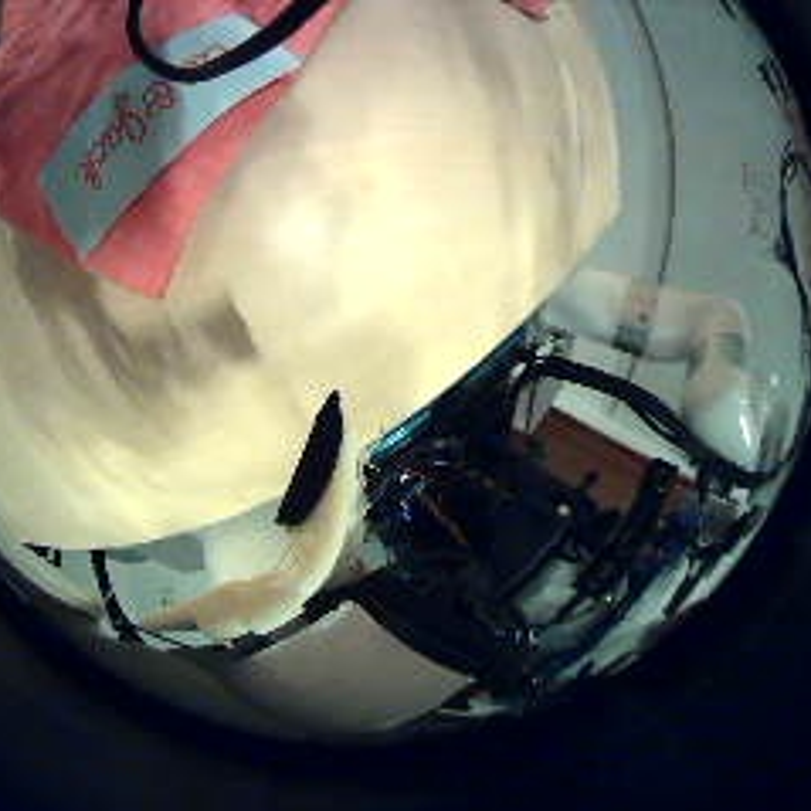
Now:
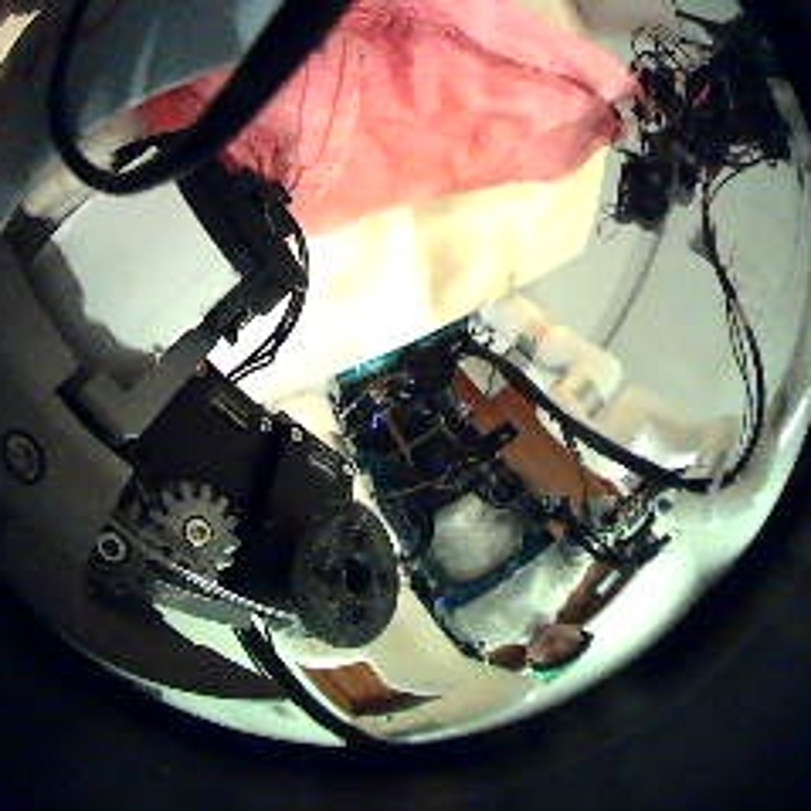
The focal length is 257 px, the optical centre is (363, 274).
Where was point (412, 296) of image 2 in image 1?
[458, 260]
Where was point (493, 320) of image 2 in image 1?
[560, 320]
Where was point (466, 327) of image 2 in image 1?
[523, 341]
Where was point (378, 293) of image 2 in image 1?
[376, 244]
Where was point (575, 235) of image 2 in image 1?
[611, 185]
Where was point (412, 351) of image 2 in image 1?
[450, 400]
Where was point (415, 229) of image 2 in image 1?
[432, 77]
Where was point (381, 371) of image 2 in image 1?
[408, 445]
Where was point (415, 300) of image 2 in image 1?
[465, 270]
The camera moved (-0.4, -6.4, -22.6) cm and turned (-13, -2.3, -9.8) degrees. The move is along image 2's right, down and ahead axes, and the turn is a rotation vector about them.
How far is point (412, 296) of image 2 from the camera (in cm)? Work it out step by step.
Match in image 1: (458, 260)
Lens distortion: small
Corrected for the turn = (458, 260) rotated by (13, 2.3, 9.8) degrees = (479, 218)
Parallax in y = 218 - 296 = -78 px
Pixels from centre = 218 - 274 = -56 px
Depth = (focal length × move down - pixels from centre × move ahead) / parallax = (257 × (-6.4) - (-56) × (-22.6)) / (-78) = (-1644.8 - 1265.6) / (-78) = -2910.4 / (-78) = 37.3 cm
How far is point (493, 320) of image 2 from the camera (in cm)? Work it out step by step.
Match in image 1: (560, 320)
Lens distortion: too large to triangulate
Depth ≈ 51.1 cm
